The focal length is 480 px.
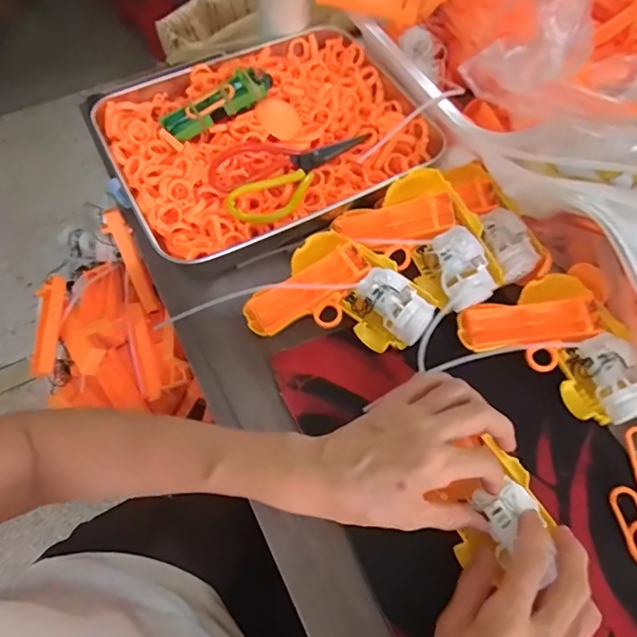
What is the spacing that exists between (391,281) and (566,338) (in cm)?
15.4

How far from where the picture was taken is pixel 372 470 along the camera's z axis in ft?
0.971

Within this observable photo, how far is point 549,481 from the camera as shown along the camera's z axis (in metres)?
0.380

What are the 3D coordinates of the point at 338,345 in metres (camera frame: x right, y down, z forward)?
(0.018, 0.024, 0.430)

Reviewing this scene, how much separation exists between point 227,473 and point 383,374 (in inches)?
6.42

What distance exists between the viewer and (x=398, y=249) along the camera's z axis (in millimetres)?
450

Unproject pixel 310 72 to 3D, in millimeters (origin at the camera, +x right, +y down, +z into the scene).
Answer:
(-9, -281, 551)

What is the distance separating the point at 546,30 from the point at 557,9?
0.040 ft

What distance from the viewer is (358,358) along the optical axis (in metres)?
0.423

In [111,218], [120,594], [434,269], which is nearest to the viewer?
[120,594]

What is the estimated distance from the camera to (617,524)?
0.363m

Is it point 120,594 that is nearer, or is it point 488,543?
point 488,543

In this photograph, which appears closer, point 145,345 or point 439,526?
point 439,526

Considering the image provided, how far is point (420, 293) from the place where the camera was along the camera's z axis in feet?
1.378

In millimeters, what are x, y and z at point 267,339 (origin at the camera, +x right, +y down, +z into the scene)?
(-45, 19, 426)

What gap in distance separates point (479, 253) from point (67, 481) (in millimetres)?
358

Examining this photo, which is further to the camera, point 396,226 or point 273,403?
point 396,226

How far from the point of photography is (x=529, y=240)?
448 millimetres

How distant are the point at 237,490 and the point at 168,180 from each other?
30.5cm

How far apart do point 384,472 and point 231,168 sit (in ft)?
1.115

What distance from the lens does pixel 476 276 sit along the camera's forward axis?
1.331 feet

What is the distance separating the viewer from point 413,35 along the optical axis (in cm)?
52.6

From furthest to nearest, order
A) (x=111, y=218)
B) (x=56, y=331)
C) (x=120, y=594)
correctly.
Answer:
(x=56, y=331) > (x=111, y=218) > (x=120, y=594)
